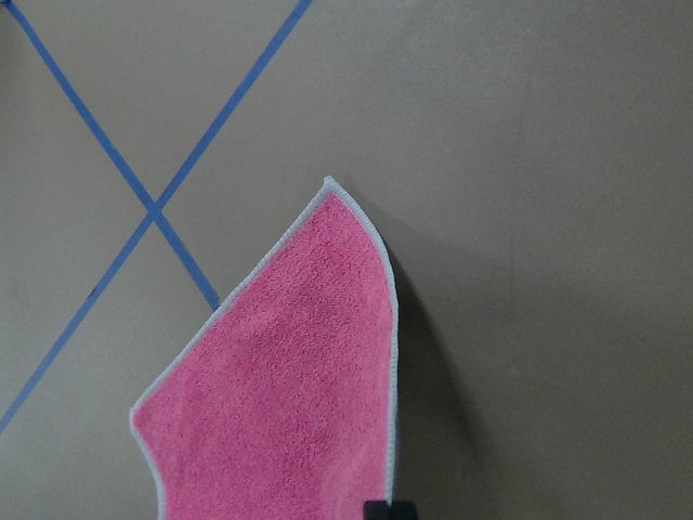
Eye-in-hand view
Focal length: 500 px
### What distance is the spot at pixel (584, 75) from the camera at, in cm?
24.8 centimeters

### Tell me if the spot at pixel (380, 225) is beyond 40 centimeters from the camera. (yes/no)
no

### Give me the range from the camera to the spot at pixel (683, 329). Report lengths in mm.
216 millimeters

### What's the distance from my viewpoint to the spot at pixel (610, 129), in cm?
23.9 centimeters

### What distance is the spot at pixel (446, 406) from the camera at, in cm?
25.8 centimeters

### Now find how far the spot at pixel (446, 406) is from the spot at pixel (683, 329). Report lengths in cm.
11.3 centimeters

